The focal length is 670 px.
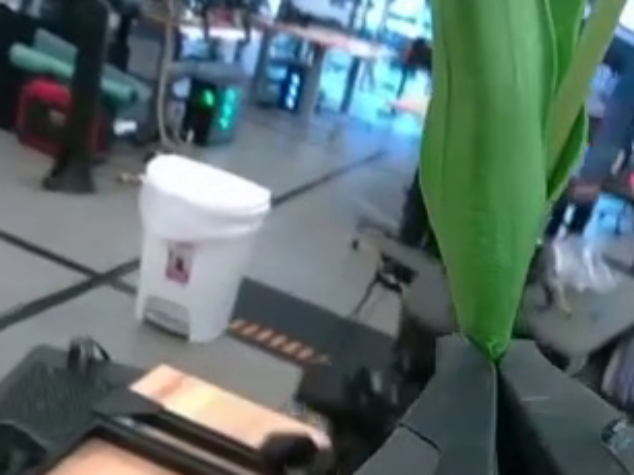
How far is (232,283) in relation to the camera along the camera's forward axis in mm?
2699

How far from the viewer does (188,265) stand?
8.471 ft

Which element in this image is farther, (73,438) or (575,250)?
(575,250)

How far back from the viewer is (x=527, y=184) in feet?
0.325

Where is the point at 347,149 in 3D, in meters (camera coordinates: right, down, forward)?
(0.289, -0.763, 5.911)

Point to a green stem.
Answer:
(601, 36)

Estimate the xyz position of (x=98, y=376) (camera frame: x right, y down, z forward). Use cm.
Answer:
(-41.8, 27.3, 137.2)

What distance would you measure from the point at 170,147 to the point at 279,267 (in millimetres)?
1700

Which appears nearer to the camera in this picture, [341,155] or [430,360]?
[430,360]

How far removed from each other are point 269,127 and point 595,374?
196.94 inches

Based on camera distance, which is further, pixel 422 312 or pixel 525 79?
pixel 422 312

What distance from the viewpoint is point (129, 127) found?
453.3cm

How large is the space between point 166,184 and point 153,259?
299 millimetres

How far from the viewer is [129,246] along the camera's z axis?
335.9cm

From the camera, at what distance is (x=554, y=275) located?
4.339ft

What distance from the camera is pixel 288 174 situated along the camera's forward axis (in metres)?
5.061

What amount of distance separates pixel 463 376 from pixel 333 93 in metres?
5.812

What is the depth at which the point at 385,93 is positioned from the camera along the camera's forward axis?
5.731 metres
